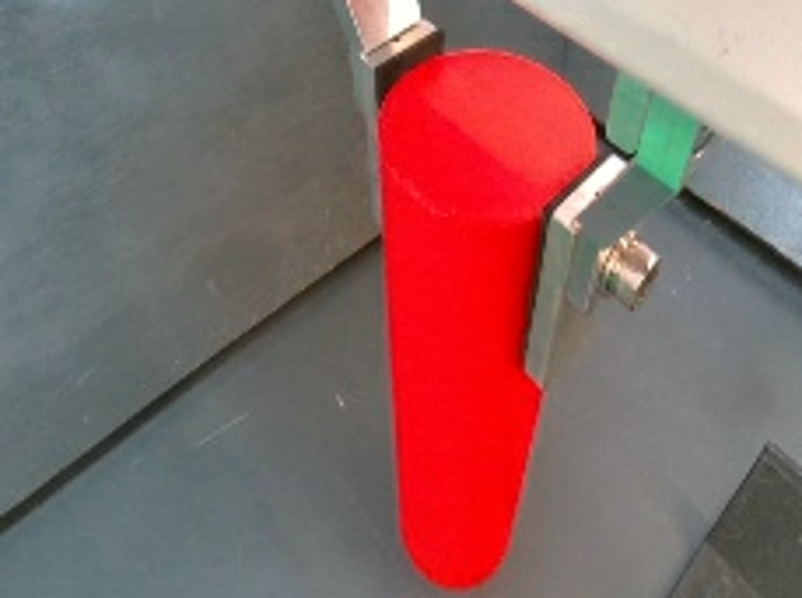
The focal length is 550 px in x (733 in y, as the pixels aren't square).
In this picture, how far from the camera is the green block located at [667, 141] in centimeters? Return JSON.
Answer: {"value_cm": 9.2}
